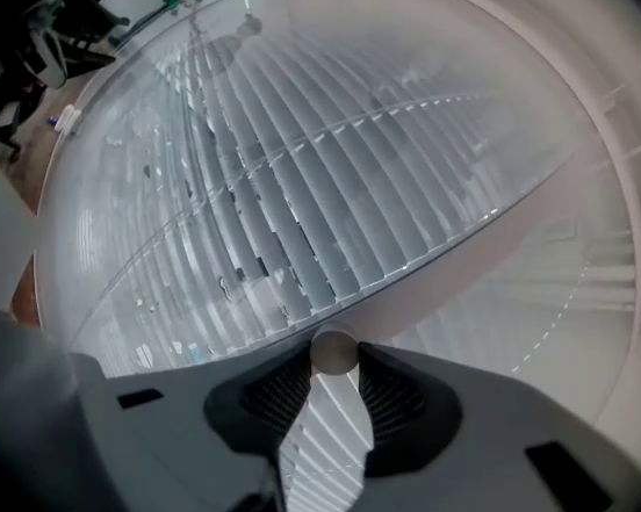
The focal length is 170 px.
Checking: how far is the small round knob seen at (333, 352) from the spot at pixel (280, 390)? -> 4.5 cm
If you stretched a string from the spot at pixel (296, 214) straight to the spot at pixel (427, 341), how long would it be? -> 16.3 cm
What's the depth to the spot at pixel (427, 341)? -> 13.0 cm
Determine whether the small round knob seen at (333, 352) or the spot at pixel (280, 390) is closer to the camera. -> The spot at pixel (280, 390)
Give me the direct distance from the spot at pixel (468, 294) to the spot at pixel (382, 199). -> 12.1 cm
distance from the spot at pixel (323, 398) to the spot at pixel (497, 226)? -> 21.1 cm
